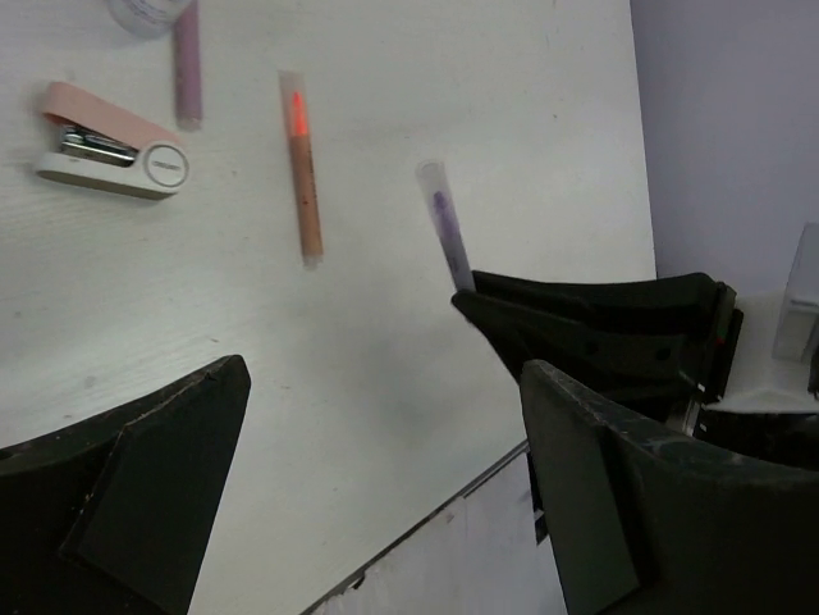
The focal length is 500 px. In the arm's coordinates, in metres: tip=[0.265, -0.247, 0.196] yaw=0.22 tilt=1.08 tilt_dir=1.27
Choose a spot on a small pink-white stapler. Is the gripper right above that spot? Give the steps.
Small pink-white stapler: at (118, 153)
Where the gripper would land: (179, 338)
Error right in the image ≈ -0.036 m
Error up in the image ≈ 0.091 m
Image right, in the arm's axes = (cos(yaw), sin(yaw)) = (cos(0.22), sin(0.22)) = (0.976, 0.218)
Image up, in the arm's axes = (-sin(yaw), cos(yaw)) = (-0.218, 0.976)
Move = error right * image right + error up * image up = -0.036 * (0.976, 0.218) + 0.091 * (-0.218, 0.976) = (-0.055, 0.081) m
New position = tip + move = (0.265, -0.247) + (-0.055, 0.081) = (0.210, -0.166) m
Distance to move = sqrt((-0.055)^2 + 0.081^2) = 0.098 m
Lined up (within 0.02 m)? 0.098 >= 0.02, so no
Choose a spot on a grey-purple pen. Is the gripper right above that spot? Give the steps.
Grey-purple pen: at (186, 31)
Where the gripper would land: (179, 338)
Error right in the image ≈ -0.001 m
Error up in the image ≈ 0.166 m
Image right, in the arm's axes = (cos(yaw), sin(yaw)) = (cos(0.22), sin(0.22)) = (0.976, 0.218)
Image up, in the arm's axes = (-sin(yaw), cos(yaw)) = (-0.218, 0.976)
Move = error right * image right + error up * image up = -0.001 * (0.976, 0.218) + 0.166 * (-0.218, 0.976) = (-0.037, 0.162) m
New position = tip + move = (0.265, -0.247) + (-0.037, 0.162) = (0.228, -0.085) m
Distance to move = sqrt((-0.037)^2 + 0.162^2) = 0.166 m
Lined up (within 0.02 m)? 0.166 >= 0.02, so no
